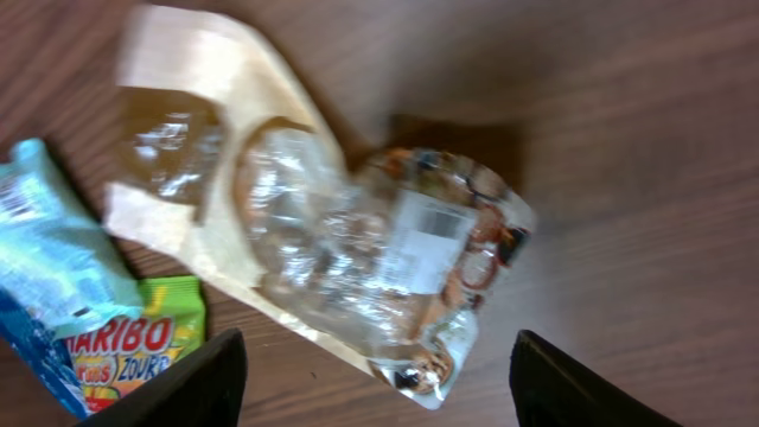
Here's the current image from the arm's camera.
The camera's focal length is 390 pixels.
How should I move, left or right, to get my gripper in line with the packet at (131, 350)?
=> Going by the photo, left.
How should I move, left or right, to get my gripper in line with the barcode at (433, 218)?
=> Going by the photo, right.
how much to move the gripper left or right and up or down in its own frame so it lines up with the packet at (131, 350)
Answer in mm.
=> Shift 167 mm left and 122 mm down.
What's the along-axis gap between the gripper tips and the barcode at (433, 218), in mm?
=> Still 83 mm.
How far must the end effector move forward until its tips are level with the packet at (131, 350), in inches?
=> Roughly 4.9 in.
